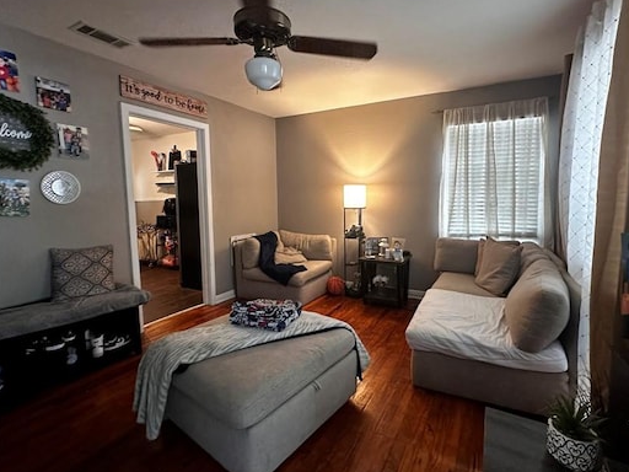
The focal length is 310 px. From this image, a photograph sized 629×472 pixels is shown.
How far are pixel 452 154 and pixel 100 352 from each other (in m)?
3.87

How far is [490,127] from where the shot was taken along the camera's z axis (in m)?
3.20

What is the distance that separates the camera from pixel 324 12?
1.92 meters

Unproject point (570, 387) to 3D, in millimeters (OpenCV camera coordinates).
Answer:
(1465, 859, 1734)

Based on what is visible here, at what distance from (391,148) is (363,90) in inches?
32.3

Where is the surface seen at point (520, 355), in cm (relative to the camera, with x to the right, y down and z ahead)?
(119, 68, 175)

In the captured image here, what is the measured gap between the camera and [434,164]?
3625mm

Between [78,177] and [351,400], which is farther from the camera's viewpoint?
[78,177]

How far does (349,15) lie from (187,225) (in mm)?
3469

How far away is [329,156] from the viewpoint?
4288 mm

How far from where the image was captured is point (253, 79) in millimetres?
1738

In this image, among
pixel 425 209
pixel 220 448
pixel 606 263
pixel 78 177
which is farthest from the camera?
pixel 425 209

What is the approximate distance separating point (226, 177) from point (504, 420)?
11.8ft

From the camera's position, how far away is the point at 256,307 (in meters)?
1.98

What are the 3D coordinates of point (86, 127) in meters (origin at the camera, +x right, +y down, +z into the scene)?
(-1.91, -0.92, 2.61)

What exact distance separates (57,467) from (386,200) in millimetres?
3621

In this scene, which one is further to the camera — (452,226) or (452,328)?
(452,226)

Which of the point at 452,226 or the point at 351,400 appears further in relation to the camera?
the point at 452,226

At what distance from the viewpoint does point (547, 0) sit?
5.80 ft

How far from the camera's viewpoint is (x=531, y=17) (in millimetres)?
1957

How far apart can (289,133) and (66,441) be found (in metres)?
3.97

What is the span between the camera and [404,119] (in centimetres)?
372

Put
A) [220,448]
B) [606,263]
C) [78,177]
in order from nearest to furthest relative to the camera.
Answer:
1. [606,263]
2. [220,448]
3. [78,177]
